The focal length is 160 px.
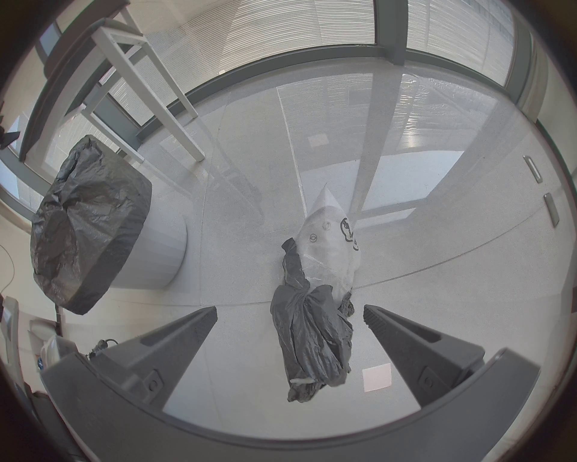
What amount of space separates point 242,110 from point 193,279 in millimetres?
517

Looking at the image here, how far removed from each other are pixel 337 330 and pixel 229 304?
187mm

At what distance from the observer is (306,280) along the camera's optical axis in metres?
0.139

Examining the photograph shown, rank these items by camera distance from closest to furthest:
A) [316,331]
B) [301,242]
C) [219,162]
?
[316,331], [301,242], [219,162]

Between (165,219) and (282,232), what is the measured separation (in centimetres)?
20.4

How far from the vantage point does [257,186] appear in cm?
28.5

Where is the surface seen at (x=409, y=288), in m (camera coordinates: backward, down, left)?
(-0.167, 0.076, -0.162)

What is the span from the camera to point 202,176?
34.4cm

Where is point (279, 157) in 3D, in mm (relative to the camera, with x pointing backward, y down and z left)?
(-297, -148, 16)

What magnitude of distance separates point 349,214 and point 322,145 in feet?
0.524

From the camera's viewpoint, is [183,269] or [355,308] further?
[183,269]

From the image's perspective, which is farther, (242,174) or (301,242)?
(242,174)

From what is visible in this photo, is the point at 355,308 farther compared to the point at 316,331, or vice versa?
the point at 355,308

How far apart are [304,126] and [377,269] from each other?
33.0 centimetres

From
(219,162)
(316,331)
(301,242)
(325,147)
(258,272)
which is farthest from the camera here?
(219,162)

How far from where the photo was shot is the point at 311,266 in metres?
0.142

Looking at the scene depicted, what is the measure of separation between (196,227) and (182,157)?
0.299m

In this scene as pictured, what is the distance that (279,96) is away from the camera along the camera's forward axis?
0.406 metres

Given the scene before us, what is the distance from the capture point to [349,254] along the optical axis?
145 millimetres

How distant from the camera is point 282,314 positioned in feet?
0.385

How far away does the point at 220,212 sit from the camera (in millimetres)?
287

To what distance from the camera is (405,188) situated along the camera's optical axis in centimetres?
21.2

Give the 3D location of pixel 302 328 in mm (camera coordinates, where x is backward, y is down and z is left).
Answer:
(-97, 67, -10)
